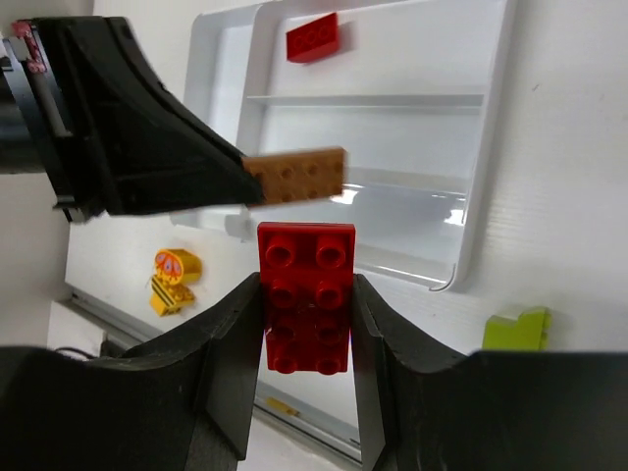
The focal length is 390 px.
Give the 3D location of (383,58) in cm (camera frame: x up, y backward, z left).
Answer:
(17.2, -37.7, -6.0)

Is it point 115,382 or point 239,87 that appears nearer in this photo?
point 115,382

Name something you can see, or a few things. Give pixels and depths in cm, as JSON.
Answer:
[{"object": "red lego plate", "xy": [306, 255], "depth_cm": 12.8}, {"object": "lime green lego", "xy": [517, 329], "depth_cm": 28.6}]

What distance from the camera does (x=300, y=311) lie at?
13.4cm

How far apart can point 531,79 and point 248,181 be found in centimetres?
24.8

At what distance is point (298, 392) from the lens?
1.415 feet

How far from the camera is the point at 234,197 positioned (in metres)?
0.230

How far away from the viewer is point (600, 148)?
285 mm

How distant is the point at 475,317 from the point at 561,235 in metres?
0.095

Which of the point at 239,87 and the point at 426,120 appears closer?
the point at 426,120

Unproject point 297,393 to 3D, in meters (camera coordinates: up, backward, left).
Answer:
(-0.182, -0.432, 0.028)

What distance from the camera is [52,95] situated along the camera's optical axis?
0.182 meters

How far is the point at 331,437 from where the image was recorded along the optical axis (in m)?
0.407

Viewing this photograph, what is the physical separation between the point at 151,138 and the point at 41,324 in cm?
72.5

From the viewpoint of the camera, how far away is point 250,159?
229 mm

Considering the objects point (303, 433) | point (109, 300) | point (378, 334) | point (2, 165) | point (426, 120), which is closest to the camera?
point (378, 334)

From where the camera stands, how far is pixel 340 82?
1.323 ft

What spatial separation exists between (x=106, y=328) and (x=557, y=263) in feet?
2.169
